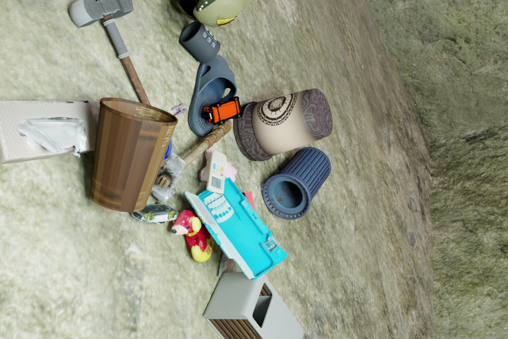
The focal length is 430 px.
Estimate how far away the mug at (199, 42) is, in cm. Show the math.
Opposite edges: (184, 26), (214, 57)
Physical size ≈ 10.7 cm
Size in the image = √((214 - 184)² + (57 - 26)²) = 43 px
Distance = focal length × physical size / size in the image = 430 × 10.7 / 43 = 107.0 cm
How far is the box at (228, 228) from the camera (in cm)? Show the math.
Opposite edges: (206, 190), (265, 273)
Physical size ≈ 22.3 cm
Size in the image = √((265 - 206)² + (273 - 190)²) = 102 px
Distance = focal length × physical size / size in the image = 430 × 22.3 / 102 = 94.0 cm
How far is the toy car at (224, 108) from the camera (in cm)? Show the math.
Opposite edges: (205, 118), (240, 106)
Physical size ≈ 8.8 cm
Size in the image = √((240 - 205)² + (118 - 106)²) = 37 px
Distance = focal length × physical size / size in the image = 430 × 8.8 / 37 = 102.3 cm
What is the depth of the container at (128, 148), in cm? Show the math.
Opposite edges: (138, 102), (117, 211)
Physical size ≈ 19.2 cm
Size in the image = √((138 - 117)² + (211 - 102)²) = 111 px
Distance = focal length × physical size / size in the image = 430 × 19.2 / 111 = 74.4 cm
